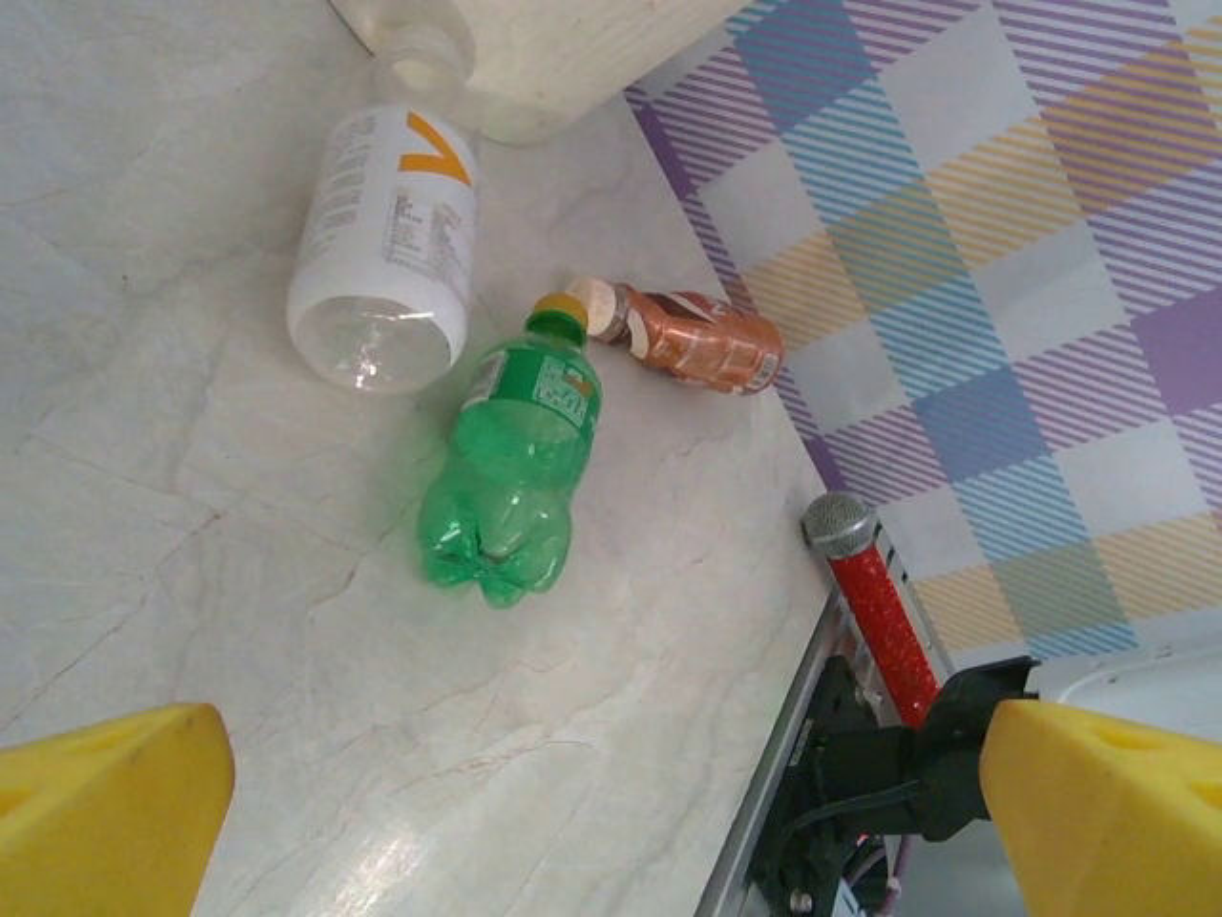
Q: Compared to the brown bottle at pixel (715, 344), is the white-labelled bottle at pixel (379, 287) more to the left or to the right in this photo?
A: left
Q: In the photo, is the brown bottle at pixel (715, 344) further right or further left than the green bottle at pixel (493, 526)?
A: right
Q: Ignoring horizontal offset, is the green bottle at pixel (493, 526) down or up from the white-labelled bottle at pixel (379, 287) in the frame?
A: down
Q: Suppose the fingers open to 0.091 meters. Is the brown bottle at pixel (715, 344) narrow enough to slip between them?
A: yes
